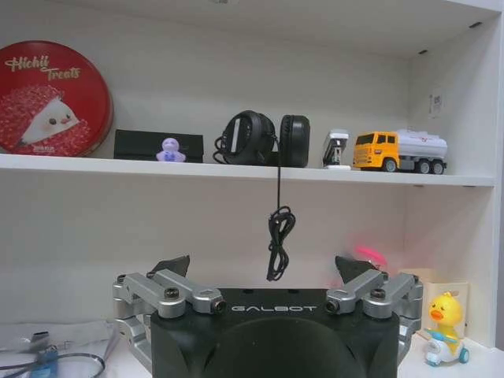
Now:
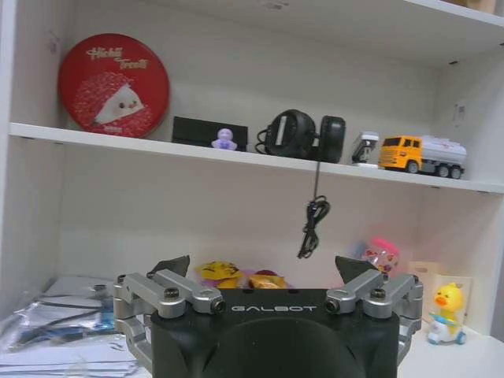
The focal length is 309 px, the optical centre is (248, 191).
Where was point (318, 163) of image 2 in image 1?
[279, 169]
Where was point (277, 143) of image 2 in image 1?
[232, 150]
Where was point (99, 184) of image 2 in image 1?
[38, 213]
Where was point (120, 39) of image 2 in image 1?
[46, 47]
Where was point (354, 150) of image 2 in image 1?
[324, 151]
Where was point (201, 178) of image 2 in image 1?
[157, 197]
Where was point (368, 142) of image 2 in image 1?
[338, 141]
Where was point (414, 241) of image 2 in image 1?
[402, 246]
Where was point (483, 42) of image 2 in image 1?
[451, 25]
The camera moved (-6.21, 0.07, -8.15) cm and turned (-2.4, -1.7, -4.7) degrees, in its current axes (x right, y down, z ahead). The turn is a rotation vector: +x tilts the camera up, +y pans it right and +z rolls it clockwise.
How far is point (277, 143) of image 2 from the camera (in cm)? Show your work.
In image 1: (232, 150)
Lens distortion: small
Corrected for the turn = (232, 150) rotated by (2.4, 1.7, 4.7) degrees = (245, 136)
Disparity in x = 245 - 277 = -32 px
Pixels from centre = 245 - 248 = -3 px
Depth = (focal length * move right - pixels from centre * move ahead) / disparity = (309 * (-6.21) - (-3) * (-8.15)) / (-32) = (-1918.89 - 24.45) / (-32) = -1943.34 / (-32) = 60.7 cm
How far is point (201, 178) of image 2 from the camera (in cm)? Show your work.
In image 1: (157, 197)
Lens distortion: small
Corrected for the turn = (157, 197) rotated by (2.4, 1.7, 4.7) degrees = (167, 177)
Disparity in x = 167 - 201 = -34 px
Pixels from centre = 167 - 248 = -81 px
Depth = (focal length * move right - pixels from centre * move ahead) / disparity = (309 * (-6.21) - (-81) * (-8.15)) / (-34) = (-1918.89 - 660.15) / (-34) = -2579.04 / (-34) = 75.9 cm
